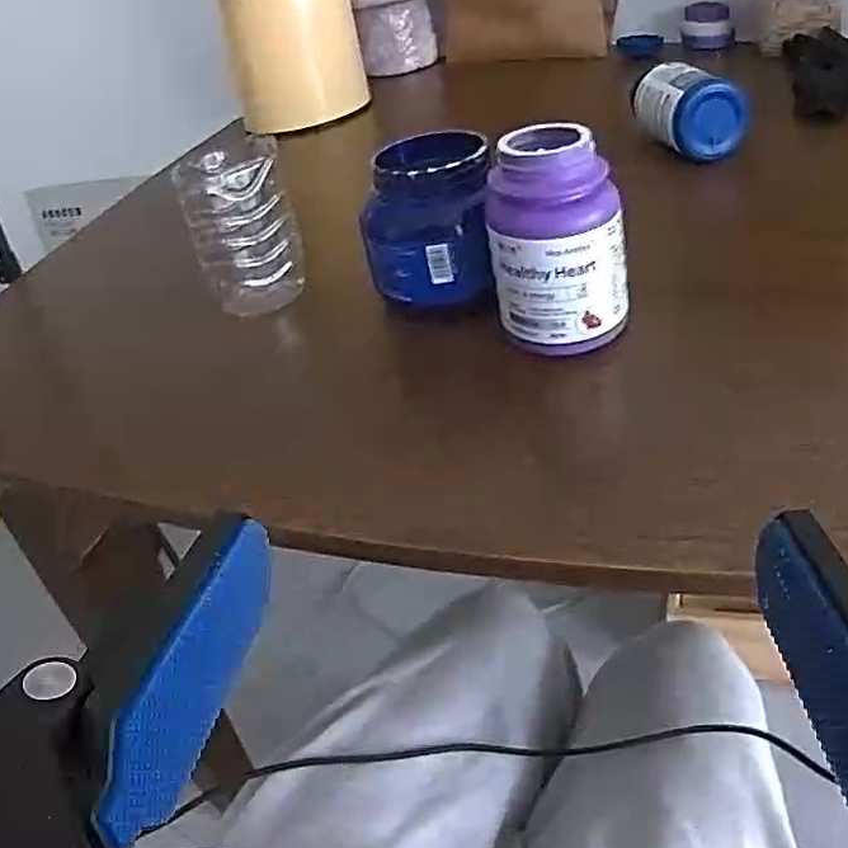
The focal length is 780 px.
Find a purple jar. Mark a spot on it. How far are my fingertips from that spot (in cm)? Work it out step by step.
Where the fingertips would meet: at (519, 523), depth: about 12.9 cm
Purple jar: at (557, 213), depth: about 33.7 cm
Ahead = object depth - fingertip depth = 33.7 - 12.9 = 20.8 cm
Right of the fingertips: about 1.8 cm
Down from the fingertips: about -7.7 cm
Total distance = sqrt(ahead^2 + right^2 + down^2) = sqrt(20.8^2 + 1.8^2 + (-7.7)^2) = 22.3 cm
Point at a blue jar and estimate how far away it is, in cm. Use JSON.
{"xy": [423, 213], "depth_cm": 38.4}
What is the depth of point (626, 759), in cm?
36.9
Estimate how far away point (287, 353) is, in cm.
40.9
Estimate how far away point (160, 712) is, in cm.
7.3
